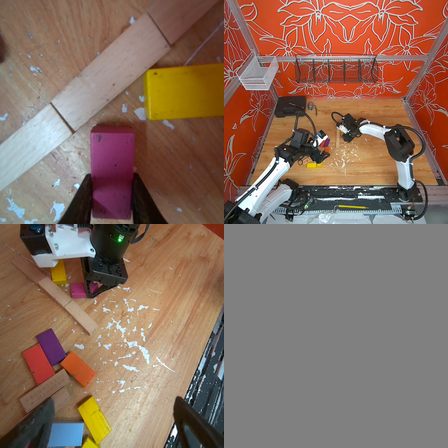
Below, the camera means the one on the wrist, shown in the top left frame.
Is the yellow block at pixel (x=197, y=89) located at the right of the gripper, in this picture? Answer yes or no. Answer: yes
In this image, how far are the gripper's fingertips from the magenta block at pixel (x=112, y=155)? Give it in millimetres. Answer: roughly 27 millimetres
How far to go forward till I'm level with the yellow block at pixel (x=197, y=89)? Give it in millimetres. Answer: roughly 11 millimetres
